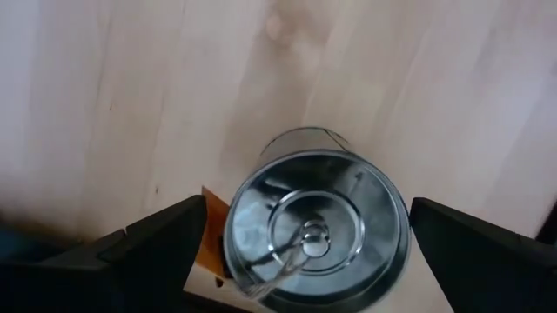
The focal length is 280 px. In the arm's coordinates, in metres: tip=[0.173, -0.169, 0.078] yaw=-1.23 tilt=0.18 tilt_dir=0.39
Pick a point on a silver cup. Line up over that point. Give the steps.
Silver cup: pixel (315, 228)
Going straight down, the gripper lands at: (306, 206)
Offset right in the picture ≈ 0.003 m
Offset up in the picture ≈ -0.009 m
Picture right, in the arm's axes = (cos(yaw), sin(yaw)) = (cos(-1.23), sin(-1.23)) = (0.334, -0.942)
Picture up, in the arm's axes = (-sin(yaw), cos(yaw)) = (0.942, 0.334)
Move = offset right · picture right + offset up · picture up = 0.003 · (0.334, -0.942) + (-0.009) · (0.942, 0.334) = (-0.007, -0.006) m
New position = tip + move = (0.173, -0.169) + (-0.007, -0.006) = (0.166, -0.175) m
Length of the move = √((-0.007)² + (-0.006)²) = 0.009 m
Already lined up (within 0.02 m)? 0.009 < 0.02, so yes
